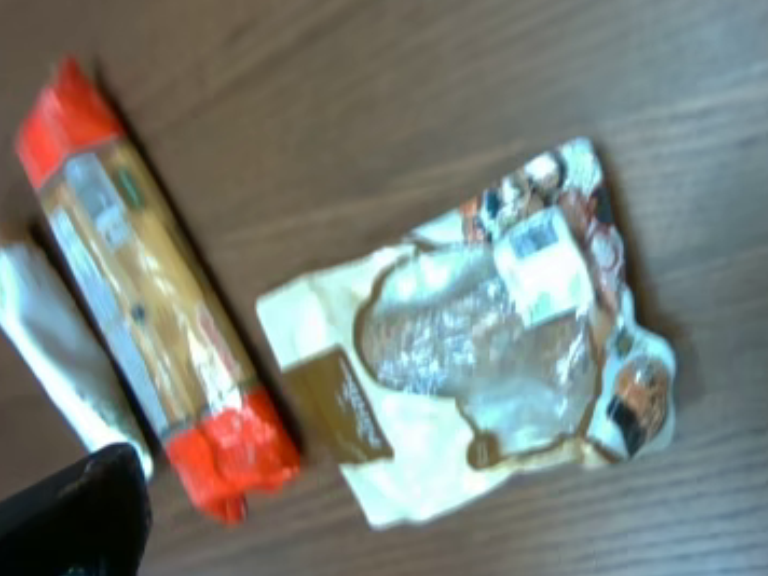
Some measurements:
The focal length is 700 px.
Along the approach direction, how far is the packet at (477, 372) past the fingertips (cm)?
Roughly 22.5 centimetres
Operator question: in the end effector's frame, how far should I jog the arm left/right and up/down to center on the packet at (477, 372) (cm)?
0.4 centimetres to the left; 14.5 centimetres down
